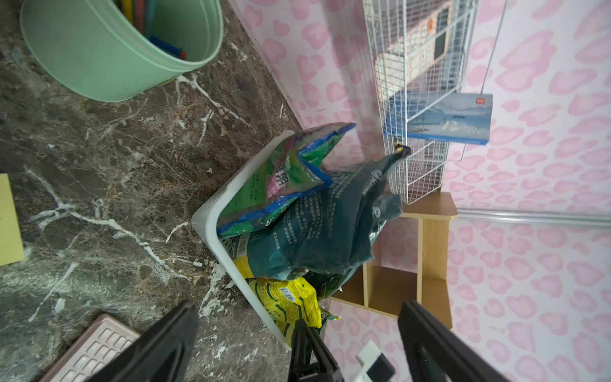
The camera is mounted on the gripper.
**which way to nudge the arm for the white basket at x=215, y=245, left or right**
Left!

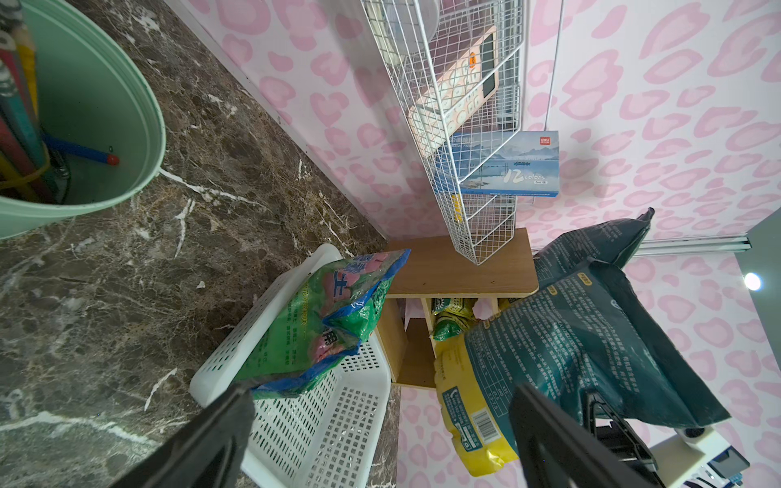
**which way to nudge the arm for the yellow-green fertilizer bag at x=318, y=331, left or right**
Left!

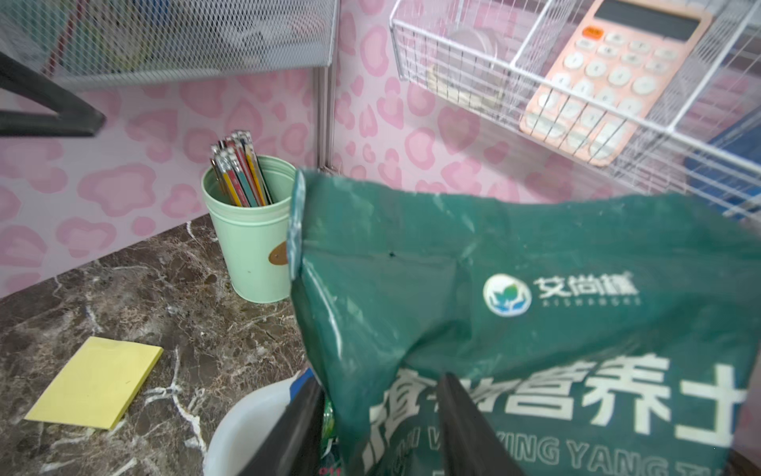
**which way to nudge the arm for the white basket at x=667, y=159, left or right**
Right!

